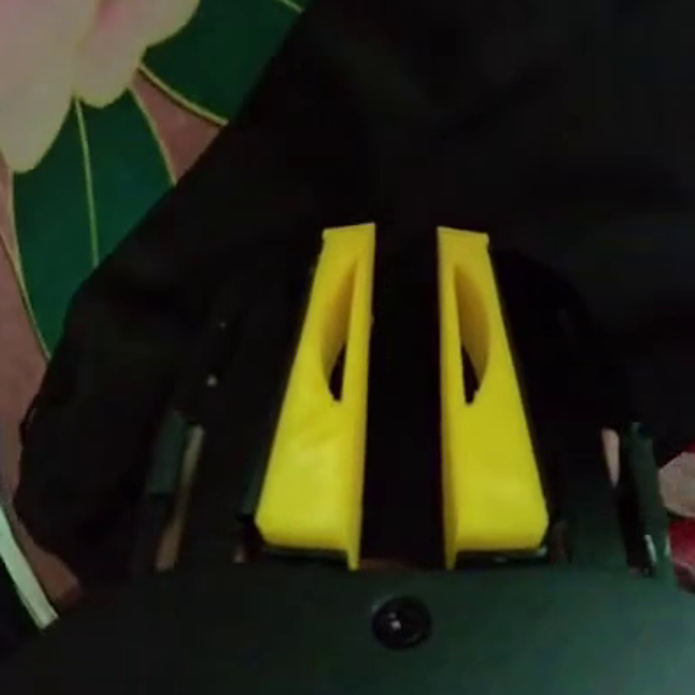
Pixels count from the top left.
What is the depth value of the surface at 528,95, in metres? 0.158 metres
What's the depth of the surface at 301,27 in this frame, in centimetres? 18.3 centimetres
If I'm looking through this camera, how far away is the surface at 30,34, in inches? 10.3 inches
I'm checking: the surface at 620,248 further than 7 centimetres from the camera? Yes
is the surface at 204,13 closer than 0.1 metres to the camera No
